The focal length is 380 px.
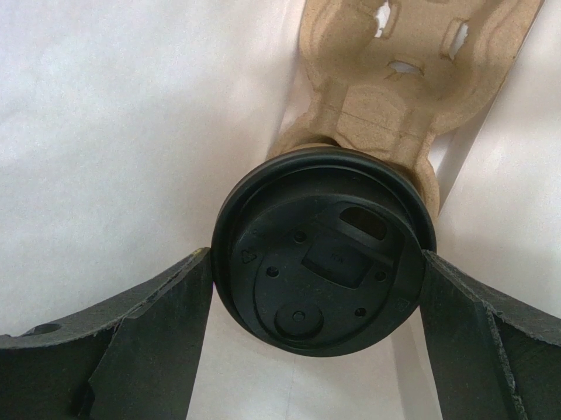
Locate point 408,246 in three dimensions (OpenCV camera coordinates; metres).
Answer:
(0.045, 0.013, 0.131)

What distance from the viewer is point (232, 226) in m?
0.142

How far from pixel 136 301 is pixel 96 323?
0.56 inches

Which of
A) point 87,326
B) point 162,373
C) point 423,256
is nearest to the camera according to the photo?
point 87,326

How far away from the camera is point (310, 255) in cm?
13.5

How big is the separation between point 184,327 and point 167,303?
0.056 ft

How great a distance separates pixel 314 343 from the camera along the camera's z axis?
145mm

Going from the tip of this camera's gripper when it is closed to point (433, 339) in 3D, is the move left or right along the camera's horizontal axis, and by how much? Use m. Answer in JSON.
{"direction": "right", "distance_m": 0.037}

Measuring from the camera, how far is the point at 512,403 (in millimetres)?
72

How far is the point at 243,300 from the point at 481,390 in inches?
3.25

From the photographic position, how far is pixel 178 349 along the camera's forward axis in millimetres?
112

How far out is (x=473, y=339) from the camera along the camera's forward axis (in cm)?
9.1

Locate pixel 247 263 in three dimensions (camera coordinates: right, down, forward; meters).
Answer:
(-0.011, 0.019, 0.136)

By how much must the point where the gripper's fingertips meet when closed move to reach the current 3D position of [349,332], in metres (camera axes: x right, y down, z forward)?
(0.012, 0.026, -0.006)

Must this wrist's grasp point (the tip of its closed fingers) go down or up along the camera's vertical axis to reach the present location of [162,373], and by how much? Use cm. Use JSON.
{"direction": "down", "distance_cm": 2.2}

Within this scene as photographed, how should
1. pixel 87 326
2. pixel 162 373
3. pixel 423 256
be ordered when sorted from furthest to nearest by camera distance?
pixel 423 256, pixel 162 373, pixel 87 326

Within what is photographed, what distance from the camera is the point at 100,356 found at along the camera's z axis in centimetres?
7.4

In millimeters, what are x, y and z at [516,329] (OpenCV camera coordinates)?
(48, 24, 72)

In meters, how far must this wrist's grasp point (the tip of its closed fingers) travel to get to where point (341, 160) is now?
0.041

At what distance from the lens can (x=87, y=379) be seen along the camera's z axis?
7.0 cm

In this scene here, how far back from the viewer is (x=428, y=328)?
131 mm

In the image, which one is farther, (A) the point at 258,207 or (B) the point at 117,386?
(A) the point at 258,207

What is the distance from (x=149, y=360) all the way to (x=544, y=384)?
84 mm

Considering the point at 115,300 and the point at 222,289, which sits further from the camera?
the point at 222,289

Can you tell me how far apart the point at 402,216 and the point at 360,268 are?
2.4cm

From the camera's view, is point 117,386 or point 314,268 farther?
point 314,268

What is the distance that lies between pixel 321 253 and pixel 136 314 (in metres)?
0.066
